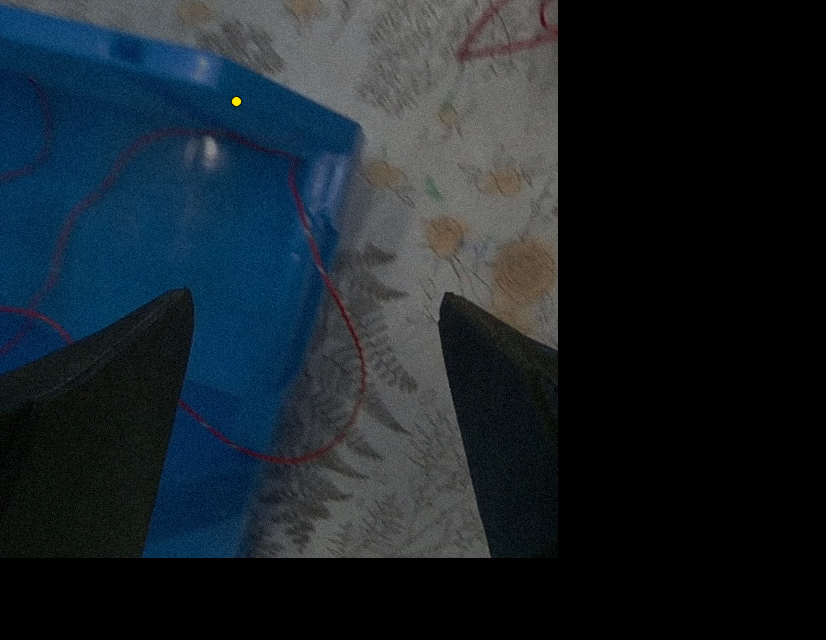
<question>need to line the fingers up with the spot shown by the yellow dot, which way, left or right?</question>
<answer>Left.</answer>
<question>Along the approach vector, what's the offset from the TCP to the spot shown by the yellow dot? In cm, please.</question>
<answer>About 5.7 centimeters.</answer>
